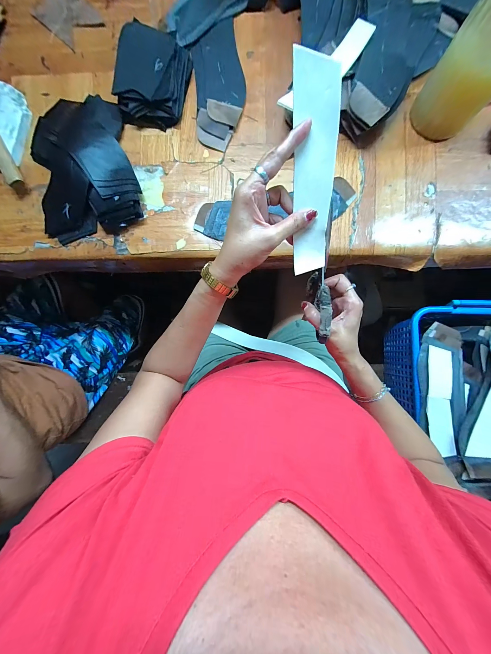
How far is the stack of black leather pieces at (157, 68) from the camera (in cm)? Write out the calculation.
Edges: (136, 19), (136, 126)
Actual size ≈ 18.4 cm
Size in pixels = 126 - 19 = 107 px
Focal length ≈ 230 px
Depth = focal length * actual size / size in pixels = 230 * 18.4 / 107 = 39.6 cm
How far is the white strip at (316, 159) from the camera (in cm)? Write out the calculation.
Edges: (316, 51), (316, 269)
Actual size ≈ 23.7 cm
Size in pixels = 269 - 51 = 218 px
Depth = focal length * actual size / size in pixels = 230 * 23.7 / 218 = 25.0 cm
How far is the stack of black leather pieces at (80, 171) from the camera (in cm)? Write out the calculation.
Edges: (62, 99), (88, 236)
Actual size ≈ 24.0 cm
Size in pixels = sqrt((88 - 62)^2 + (236 - 99)^2) = 139 px
Depth = focal length * actual size / size in pixels = 230 * 24.0 / 139 = 39.7 cm
